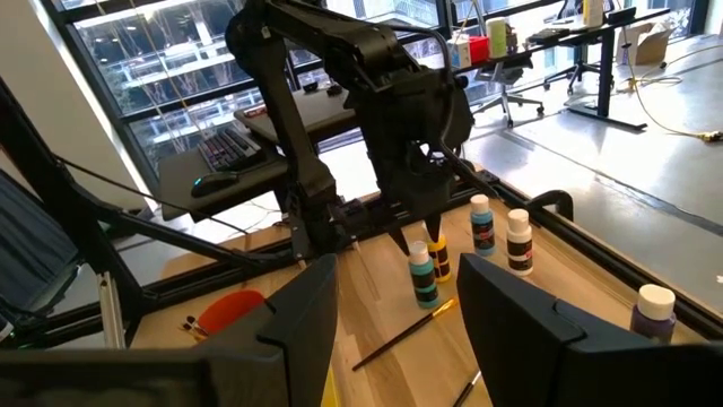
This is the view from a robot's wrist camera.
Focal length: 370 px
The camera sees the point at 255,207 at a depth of 106 cm.
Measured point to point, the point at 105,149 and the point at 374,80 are 354 cm apart.
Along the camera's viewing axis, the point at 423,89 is 35 cm out.
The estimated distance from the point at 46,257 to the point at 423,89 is 322 cm.
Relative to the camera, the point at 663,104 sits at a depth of 295 cm.
